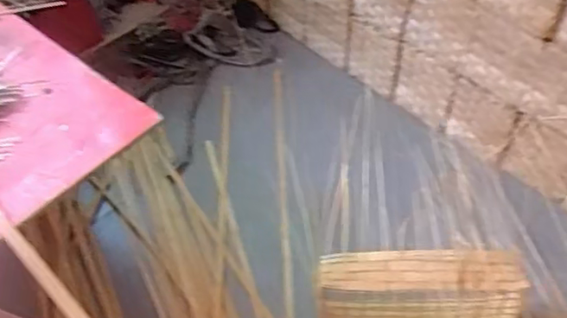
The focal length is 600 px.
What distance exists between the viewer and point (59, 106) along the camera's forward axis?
3.660 ft

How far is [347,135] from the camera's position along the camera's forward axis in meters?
1.646

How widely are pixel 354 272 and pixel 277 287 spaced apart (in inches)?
11.67

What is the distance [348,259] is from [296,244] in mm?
271

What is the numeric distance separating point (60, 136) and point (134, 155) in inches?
23.74

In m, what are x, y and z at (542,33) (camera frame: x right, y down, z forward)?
(0.567, -0.275, 1.322)

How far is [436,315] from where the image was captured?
127.9 cm

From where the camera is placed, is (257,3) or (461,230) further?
(257,3)

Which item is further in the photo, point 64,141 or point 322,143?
point 322,143

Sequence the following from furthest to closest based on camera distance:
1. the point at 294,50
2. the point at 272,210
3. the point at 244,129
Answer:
the point at 294,50 > the point at 244,129 > the point at 272,210

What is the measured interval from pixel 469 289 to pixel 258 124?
79.0 cm

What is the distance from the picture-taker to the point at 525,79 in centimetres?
142.8

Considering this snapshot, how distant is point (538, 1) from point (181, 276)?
1019 mm

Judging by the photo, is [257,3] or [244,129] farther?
[257,3]

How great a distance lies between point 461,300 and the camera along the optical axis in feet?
4.069

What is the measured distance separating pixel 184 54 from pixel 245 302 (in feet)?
2.976

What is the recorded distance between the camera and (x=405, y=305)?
1.269m

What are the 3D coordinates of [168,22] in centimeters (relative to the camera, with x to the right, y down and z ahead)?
(-38.9, -46.2, 201.4)

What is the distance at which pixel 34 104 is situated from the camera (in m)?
1.119

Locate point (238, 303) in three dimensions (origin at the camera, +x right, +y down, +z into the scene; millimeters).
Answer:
(-106, 339, 1399)

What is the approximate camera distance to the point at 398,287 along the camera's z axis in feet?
4.034

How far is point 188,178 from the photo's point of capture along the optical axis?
5.426 feet

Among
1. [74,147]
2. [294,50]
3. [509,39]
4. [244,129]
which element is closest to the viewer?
[74,147]
